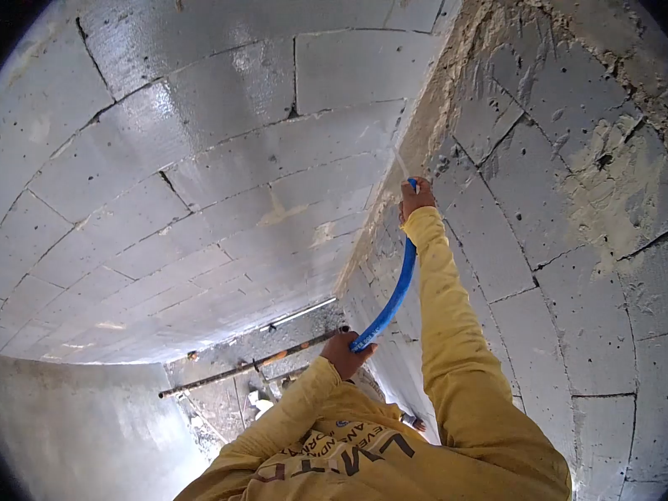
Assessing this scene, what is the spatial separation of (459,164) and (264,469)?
71.3cm

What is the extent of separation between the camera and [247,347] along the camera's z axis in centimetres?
266.5

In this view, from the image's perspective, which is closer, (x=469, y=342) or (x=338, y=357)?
(x=469, y=342)

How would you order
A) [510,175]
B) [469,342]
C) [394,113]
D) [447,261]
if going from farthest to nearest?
[394,113] → [510,175] → [447,261] → [469,342]

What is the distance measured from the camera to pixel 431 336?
337 mm

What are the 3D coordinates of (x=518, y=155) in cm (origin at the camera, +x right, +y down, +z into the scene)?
(36.0, -19.5, 38.5)

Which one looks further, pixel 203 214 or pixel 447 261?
pixel 203 214

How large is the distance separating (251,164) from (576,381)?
0.94 meters

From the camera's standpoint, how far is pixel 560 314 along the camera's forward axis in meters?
0.37

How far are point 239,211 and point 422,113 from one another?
1.956 ft

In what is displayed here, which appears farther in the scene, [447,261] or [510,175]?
[510,175]

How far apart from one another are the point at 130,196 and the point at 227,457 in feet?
1.84

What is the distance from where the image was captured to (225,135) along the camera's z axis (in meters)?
0.46

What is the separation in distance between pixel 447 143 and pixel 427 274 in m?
0.39

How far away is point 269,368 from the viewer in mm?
2660

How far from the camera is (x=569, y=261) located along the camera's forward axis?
335 millimetres

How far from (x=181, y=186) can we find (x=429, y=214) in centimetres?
54.6

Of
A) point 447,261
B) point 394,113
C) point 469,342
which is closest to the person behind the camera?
point 469,342

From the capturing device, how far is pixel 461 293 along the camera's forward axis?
0.35 meters

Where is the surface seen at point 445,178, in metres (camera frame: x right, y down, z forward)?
(0.299, -0.199, 0.629)

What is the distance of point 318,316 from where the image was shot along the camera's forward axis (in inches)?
111.60

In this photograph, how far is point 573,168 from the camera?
275mm

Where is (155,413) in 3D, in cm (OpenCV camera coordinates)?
(-187.5, 163.6, 175.8)
